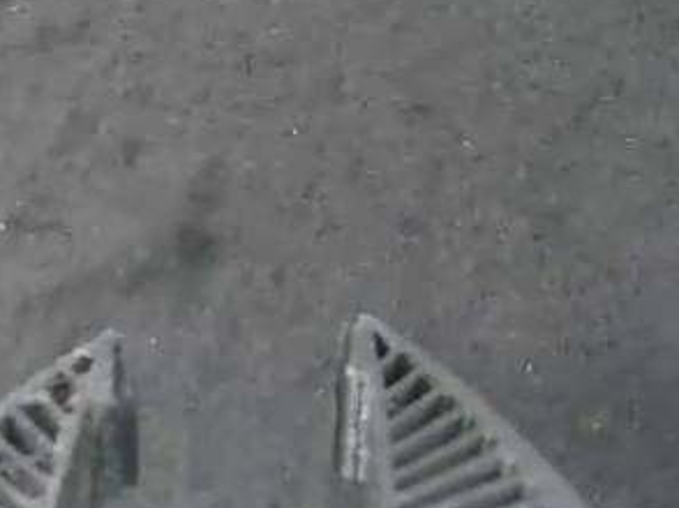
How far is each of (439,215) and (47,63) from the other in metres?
0.085

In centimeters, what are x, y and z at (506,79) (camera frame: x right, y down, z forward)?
(3.1, -3.3, 20.2)

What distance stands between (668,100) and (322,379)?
0.271ft

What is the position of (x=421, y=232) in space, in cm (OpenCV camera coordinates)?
(1.5, -0.4, 19.0)

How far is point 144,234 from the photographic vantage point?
0.628 ft

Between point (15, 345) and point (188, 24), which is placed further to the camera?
point (188, 24)

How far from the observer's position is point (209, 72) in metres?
0.205

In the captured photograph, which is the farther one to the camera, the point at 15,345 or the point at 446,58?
the point at 446,58

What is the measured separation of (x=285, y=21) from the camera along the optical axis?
0.687ft

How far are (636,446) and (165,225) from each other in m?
0.089

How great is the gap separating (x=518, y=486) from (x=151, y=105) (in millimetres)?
123

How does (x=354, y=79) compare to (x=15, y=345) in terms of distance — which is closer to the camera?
(x=15, y=345)

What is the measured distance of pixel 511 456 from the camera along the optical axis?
109 mm

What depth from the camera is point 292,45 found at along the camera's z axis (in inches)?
8.16

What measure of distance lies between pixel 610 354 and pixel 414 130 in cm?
5.3

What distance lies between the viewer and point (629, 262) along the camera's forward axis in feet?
0.614

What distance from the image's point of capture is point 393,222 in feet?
0.627

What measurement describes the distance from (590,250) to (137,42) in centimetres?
9.6

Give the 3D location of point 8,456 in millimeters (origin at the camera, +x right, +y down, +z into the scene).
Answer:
(-34, 21, 105)

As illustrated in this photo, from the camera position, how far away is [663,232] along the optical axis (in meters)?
0.189

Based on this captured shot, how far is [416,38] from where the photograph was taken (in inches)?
8.15
